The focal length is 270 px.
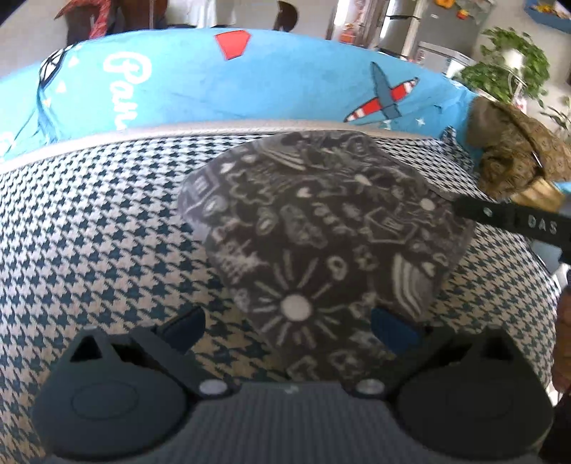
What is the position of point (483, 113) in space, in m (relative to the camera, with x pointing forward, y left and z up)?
(0.425, -0.430, 0.298)

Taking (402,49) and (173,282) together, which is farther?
(402,49)

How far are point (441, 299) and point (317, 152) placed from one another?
19.1cm

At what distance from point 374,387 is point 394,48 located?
7.659 ft

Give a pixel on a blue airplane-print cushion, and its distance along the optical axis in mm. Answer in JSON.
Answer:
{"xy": [250, 82], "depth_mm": 366}

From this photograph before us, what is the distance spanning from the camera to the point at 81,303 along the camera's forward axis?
17.4 cm

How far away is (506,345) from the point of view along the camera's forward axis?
62mm

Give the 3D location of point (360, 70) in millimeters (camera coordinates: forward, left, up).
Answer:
(405, -130, 329)

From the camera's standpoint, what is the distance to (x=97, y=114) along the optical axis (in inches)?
11.83

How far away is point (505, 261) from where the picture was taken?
0.950 feet

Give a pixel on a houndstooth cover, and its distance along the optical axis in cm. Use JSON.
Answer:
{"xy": [89, 232], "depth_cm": 21.7}

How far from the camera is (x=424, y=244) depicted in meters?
0.206

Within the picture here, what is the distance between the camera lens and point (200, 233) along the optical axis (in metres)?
0.188

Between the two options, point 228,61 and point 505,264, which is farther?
point 228,61

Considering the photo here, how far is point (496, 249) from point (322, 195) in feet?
0.982

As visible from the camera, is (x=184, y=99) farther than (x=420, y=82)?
No

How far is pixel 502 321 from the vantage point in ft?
0.733

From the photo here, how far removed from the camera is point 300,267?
0.167 metres

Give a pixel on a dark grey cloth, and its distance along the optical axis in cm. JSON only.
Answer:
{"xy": [321, 232], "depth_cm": 17.7}

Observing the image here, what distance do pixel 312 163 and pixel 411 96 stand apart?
16.23 inches
